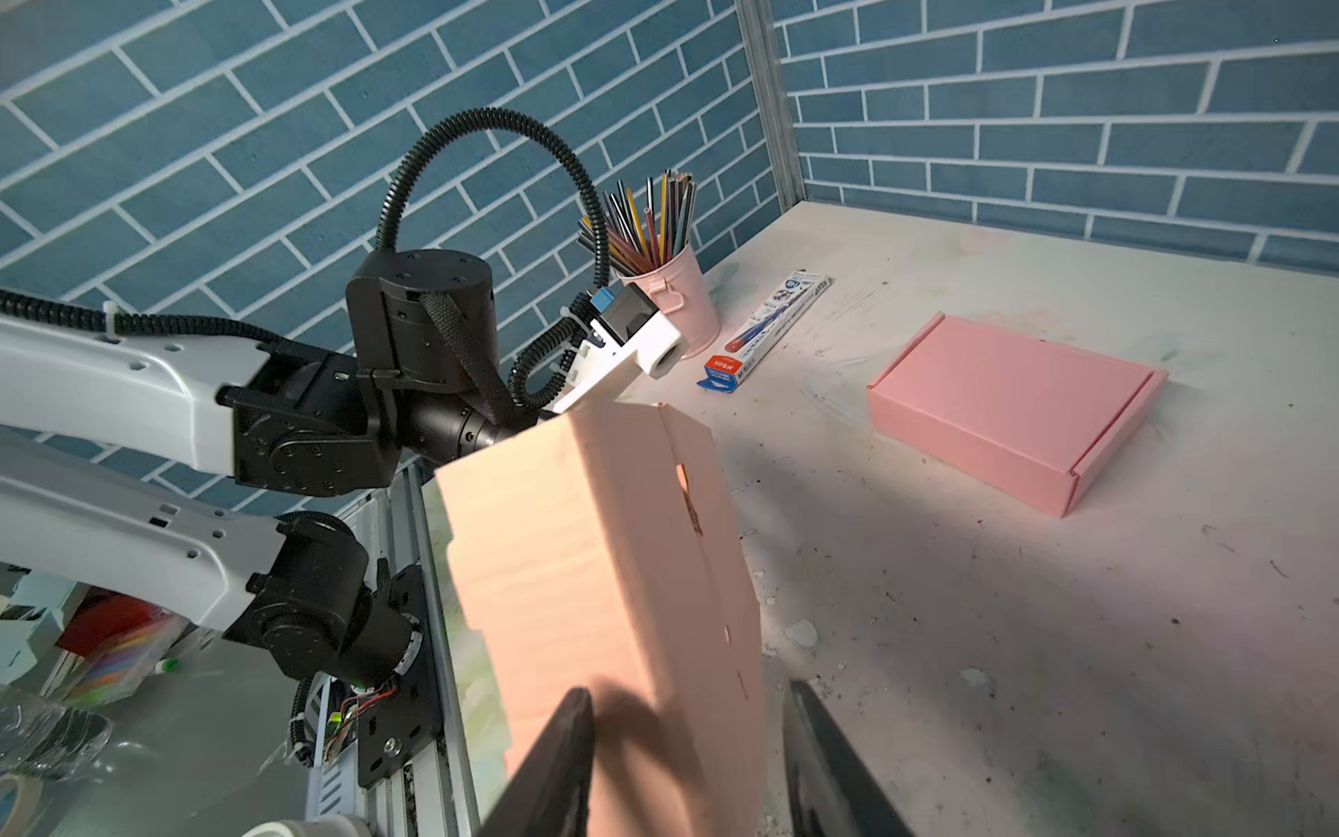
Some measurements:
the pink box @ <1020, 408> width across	111 mm
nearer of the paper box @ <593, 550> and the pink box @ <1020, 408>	the paper box
